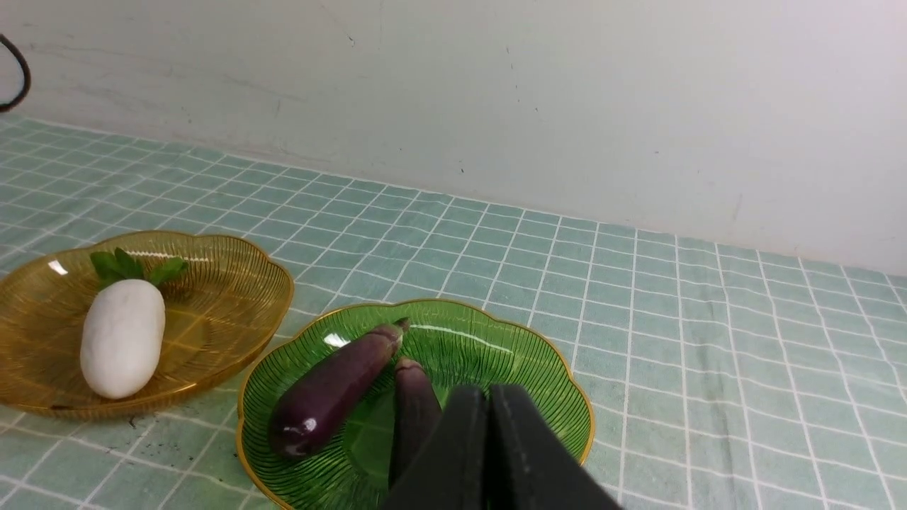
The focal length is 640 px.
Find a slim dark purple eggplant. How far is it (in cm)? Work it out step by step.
Position in the image: (316, 404)
Edge pixels: (315, 365), (358, 400)
Apparent size = sqrt((358 - 315)^2 + (400 - 365)^2) = 55 px
Actual size: about 4.1 cm
Distance from the camera = focal length * actual size / apparent size = 640 * 4.1 / 55 = 47.7 cm
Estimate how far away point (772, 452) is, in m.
0.492
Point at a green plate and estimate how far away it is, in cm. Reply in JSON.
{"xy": [470, 348], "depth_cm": 54.1}
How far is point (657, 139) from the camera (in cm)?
75.0
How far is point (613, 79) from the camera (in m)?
0.729
